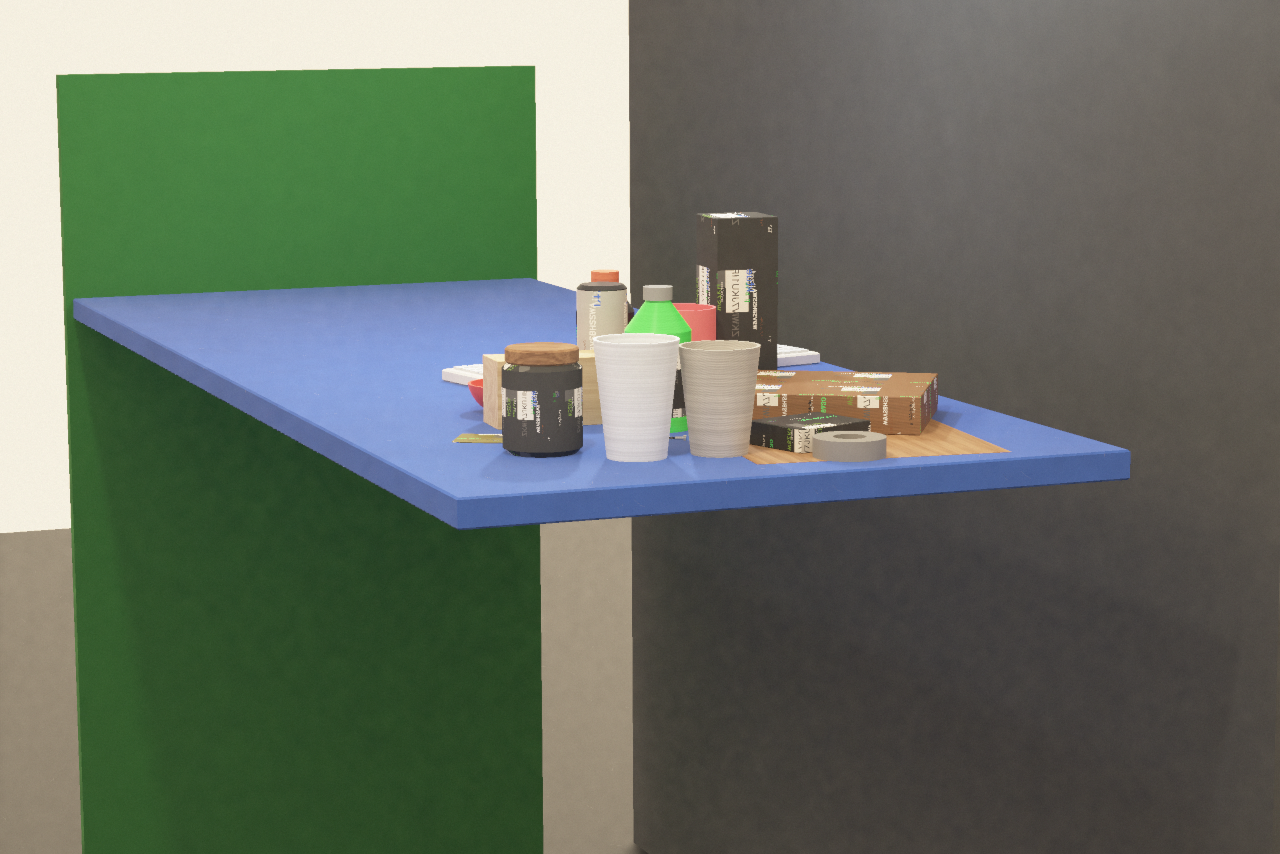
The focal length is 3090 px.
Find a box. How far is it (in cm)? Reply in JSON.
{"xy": [740, 277], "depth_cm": 329.3}
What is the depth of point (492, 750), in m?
4.687
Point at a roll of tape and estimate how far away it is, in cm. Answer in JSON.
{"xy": [849, 446], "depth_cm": 292.4}
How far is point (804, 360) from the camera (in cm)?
361.1
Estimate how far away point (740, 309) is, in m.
3.298
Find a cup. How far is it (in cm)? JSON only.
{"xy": [636, 393], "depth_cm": 291.7}
